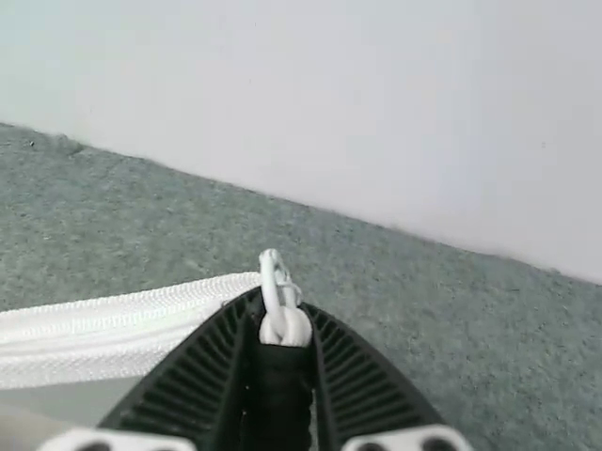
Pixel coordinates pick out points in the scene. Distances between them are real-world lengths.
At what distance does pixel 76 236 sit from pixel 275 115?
0.194 meters

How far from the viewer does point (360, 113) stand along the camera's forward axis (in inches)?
14.27

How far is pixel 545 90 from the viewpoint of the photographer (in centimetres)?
30.8

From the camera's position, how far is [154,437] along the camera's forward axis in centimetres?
7.3

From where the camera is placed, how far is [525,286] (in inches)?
13.24

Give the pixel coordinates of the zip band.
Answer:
(114, 320)

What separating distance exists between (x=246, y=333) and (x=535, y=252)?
0.344 metres

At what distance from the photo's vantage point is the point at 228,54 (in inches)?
14.38

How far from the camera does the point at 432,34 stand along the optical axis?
12.04 inches

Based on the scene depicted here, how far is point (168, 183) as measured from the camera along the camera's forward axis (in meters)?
0.378

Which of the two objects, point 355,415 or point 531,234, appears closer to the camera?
point 355,415

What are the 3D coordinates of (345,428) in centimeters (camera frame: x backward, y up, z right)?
(-7.9, -3.8, 0.7)

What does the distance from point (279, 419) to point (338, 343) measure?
0.076 ft

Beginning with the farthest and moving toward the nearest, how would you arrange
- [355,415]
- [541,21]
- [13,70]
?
[13,70] > [541,21] > [355,415]

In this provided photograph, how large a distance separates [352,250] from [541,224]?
0.166 meters

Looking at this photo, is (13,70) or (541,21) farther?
(13,70)

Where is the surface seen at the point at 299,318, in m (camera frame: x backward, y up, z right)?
(-0.114, -0.025, -0.003)

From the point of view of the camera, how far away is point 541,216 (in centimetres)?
36.3
